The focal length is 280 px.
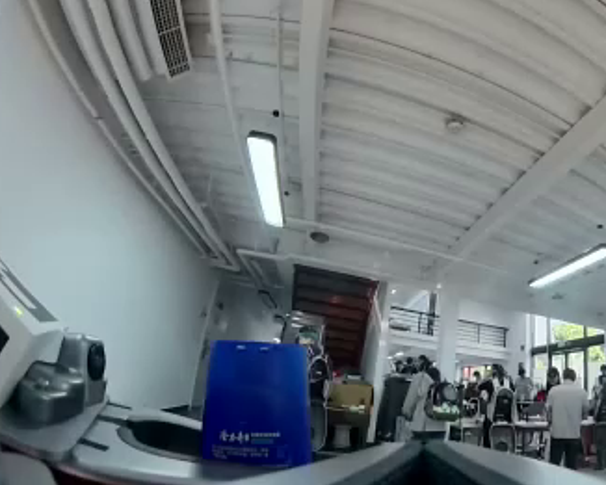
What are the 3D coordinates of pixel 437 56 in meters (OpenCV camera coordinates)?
(0.662, -1.117, 1.409)

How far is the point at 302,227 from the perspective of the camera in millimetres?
3560

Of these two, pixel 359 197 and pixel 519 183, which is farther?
pixel 359 197

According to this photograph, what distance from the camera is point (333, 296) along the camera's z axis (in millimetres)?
4632

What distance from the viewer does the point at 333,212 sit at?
3.246 m

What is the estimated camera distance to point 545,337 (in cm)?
428.2

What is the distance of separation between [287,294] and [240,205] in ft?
6.797

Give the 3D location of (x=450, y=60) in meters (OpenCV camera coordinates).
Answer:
(0.736, -1.105, 1.389)

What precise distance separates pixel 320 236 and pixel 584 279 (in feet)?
11.970

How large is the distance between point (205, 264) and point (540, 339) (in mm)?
6823

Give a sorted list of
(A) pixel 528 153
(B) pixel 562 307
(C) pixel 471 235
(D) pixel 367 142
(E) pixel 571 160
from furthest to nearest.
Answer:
1. (B) pixel 562 307
2. (C) pixel 471 235
3. (D) pixel 367 142
4. (A) pixel 528 153
5. (E) pixel 571 160

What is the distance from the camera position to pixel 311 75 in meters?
1.657

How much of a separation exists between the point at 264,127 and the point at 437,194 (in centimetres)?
158.7

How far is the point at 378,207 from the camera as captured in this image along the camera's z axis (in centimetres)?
290.8

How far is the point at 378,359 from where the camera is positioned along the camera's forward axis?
139.02 inches

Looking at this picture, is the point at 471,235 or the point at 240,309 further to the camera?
the point at 240,309

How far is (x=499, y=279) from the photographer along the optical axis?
3.419m

